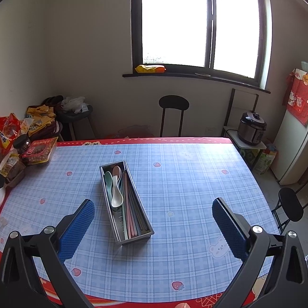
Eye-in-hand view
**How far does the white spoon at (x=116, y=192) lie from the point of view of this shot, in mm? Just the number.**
423

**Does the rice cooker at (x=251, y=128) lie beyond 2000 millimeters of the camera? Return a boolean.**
False

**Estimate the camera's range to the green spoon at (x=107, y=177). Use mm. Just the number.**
478

